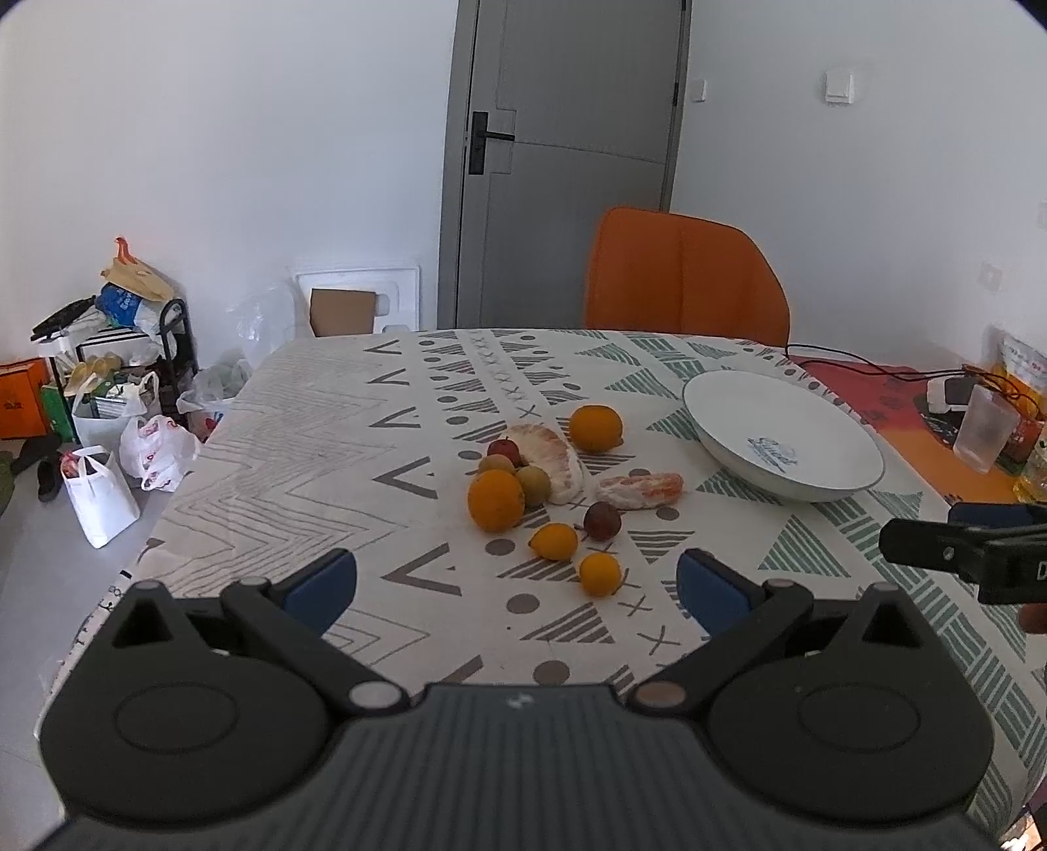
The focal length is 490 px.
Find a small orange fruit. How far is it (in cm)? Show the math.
Location: (594, 427)
Endpoints: (568, 429), (622, 429)
Apparent span = 622 - 568 = 54 px
True span ≈ 4.3 cm
Distance from the camera = focal length · true span / apparent span = 490 · 4.3 / 54 = 39.0 cm
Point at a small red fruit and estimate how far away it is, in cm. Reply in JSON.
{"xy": [503, 447], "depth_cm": 35.5}
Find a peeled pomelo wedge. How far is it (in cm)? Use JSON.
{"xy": [543, 447], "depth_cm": 36.7}
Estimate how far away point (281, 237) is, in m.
1.478
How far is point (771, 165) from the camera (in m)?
1.138
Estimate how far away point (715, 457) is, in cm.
37.7
